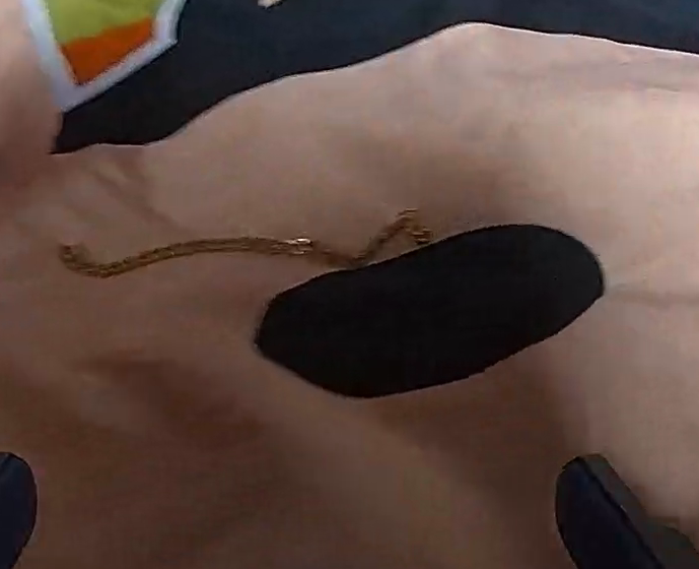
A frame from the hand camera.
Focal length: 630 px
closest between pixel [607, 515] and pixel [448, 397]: Pixel [607, 515]
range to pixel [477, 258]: 0.19 m
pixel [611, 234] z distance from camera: 0.18 m
